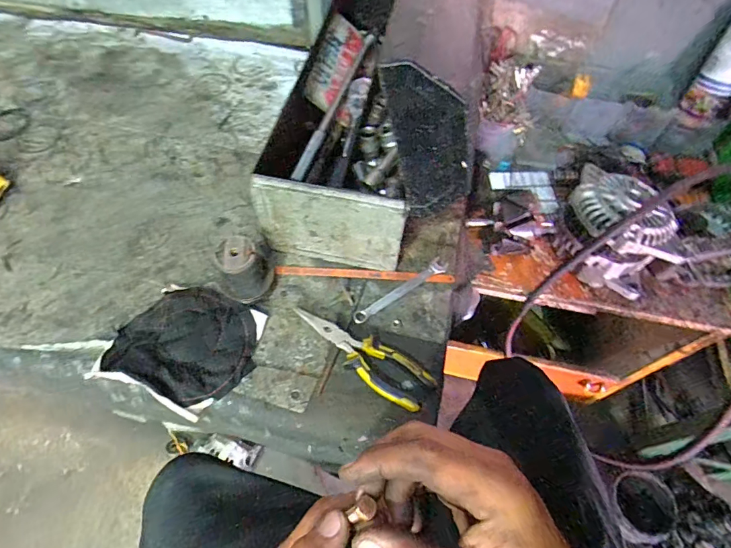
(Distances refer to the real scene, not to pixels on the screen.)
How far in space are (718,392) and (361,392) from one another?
100.2 cm

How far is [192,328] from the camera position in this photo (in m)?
0.535

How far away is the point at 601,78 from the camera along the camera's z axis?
835 mm

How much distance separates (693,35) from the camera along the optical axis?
0.721 metres

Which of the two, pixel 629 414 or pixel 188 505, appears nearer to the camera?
pixel 188 505

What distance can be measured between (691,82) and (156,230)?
0.953m

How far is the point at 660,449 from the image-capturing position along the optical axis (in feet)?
3.337

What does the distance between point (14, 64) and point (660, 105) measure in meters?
1.266

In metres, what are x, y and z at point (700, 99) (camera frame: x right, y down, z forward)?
(0.602, -0.315, 0.757)

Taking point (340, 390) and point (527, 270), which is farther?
point (527, 270)

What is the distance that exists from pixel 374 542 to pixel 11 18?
1246 mm

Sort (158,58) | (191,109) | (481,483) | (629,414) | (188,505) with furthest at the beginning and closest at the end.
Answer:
(629,414) > (158,58) > (191,109) > (188,505) > (481,483)

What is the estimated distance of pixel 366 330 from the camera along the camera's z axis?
54.7 centimetres

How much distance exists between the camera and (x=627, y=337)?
0.916 m

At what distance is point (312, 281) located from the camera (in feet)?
1.928

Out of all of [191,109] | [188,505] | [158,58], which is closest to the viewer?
[188,505]

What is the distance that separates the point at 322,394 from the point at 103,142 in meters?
0.583

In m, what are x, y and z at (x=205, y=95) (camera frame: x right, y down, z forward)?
(-0.301, -0.337, 0.792)

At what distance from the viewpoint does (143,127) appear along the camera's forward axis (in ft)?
2.433

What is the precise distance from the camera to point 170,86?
2.633ft

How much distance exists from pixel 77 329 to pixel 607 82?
100.6 cm

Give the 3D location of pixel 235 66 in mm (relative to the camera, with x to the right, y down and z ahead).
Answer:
(-257, -410, 834)

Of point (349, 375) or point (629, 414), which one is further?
point (629, 414)
